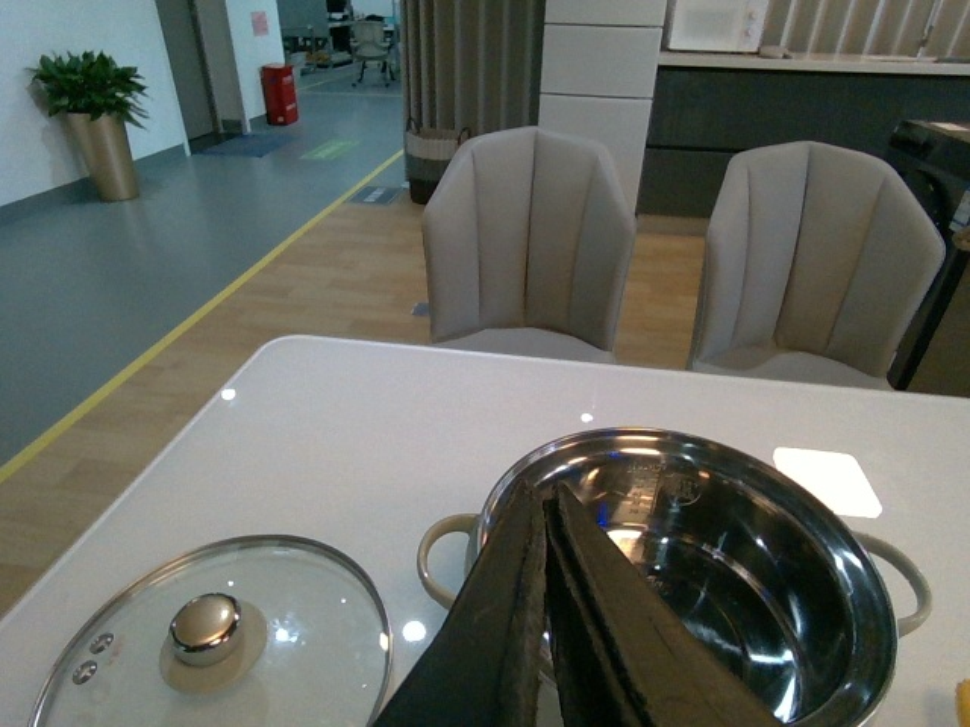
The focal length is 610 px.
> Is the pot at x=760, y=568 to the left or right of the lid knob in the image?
right
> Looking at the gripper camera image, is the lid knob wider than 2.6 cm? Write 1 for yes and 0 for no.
1
